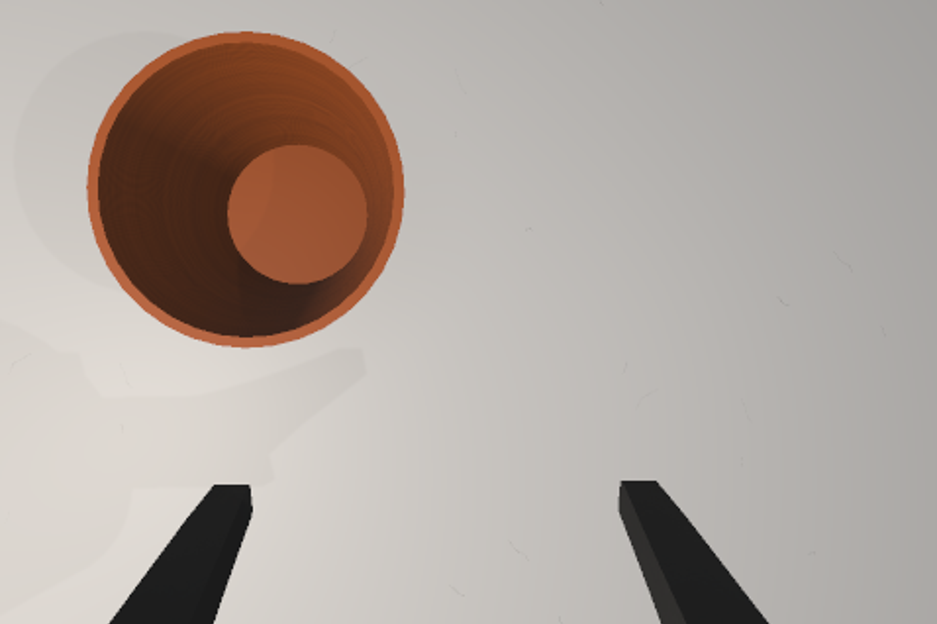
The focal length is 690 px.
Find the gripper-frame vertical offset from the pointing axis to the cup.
up: 0.035 metres
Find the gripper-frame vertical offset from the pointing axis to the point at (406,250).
up: 0.010 metres
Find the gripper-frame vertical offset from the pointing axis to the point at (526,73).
up: 0.078 metres
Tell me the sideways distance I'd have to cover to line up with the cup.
left: 0.075 metres
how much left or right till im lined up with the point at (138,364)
left: 0.120 metres
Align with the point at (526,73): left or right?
right
